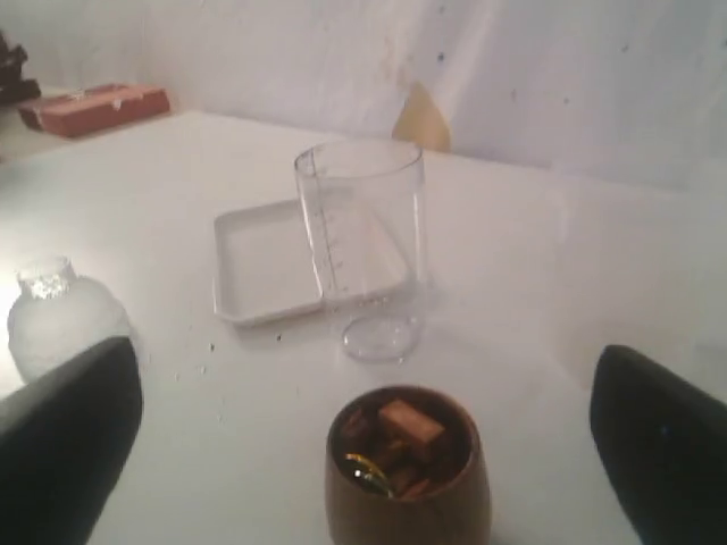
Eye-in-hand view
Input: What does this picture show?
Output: A white surface seen between two dark gripper fingers, with a clear container, a brown cup of small pieces, a white tray, a rounded clear bottle and a reddish box on it.
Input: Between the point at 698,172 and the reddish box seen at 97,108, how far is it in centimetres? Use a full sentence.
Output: The vector from the reddish box seen at 97,108 to the point at 698,172 has a length of 109.0 cm.
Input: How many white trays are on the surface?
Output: One
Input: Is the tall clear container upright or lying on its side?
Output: Upright
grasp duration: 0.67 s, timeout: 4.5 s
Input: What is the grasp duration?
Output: 0.67 s
